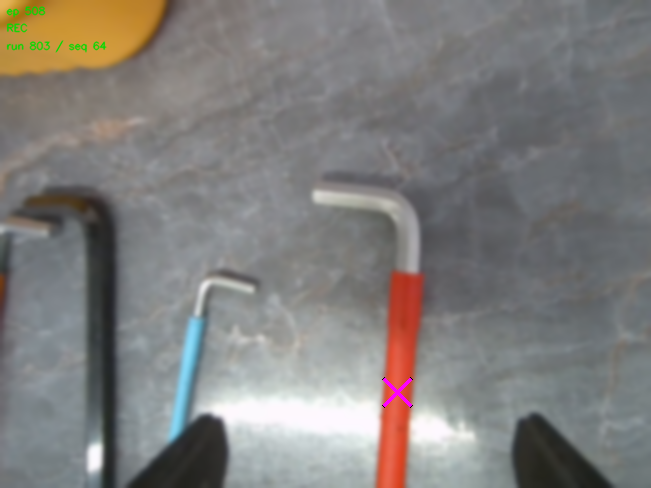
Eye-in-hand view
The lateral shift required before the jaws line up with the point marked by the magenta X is 1.4 cm to the right.
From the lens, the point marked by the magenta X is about 16.2 cm away.
